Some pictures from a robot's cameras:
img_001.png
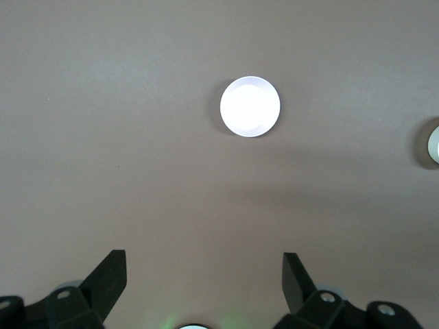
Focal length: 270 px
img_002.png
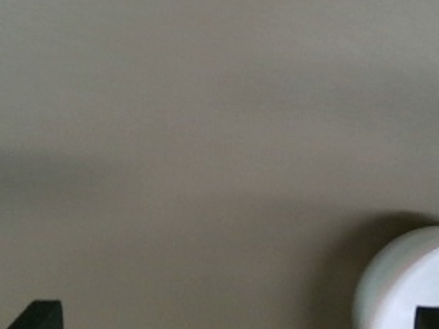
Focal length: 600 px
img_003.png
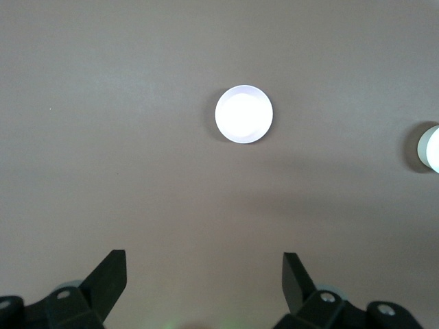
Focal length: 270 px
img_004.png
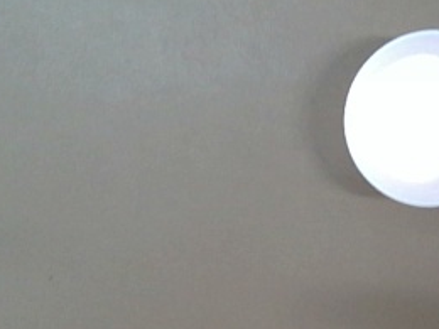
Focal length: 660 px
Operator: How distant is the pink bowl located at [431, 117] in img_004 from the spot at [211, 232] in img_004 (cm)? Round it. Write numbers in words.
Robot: Nineteen centimetres.
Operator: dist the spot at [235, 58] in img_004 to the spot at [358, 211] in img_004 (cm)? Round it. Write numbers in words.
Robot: Fifteen centimetres.
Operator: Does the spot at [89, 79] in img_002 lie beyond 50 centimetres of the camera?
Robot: No.
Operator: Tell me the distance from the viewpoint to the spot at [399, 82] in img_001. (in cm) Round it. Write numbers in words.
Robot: Fifty-five centimetres.
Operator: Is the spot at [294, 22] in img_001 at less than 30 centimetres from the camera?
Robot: No.
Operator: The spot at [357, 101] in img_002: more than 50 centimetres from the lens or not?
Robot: No.
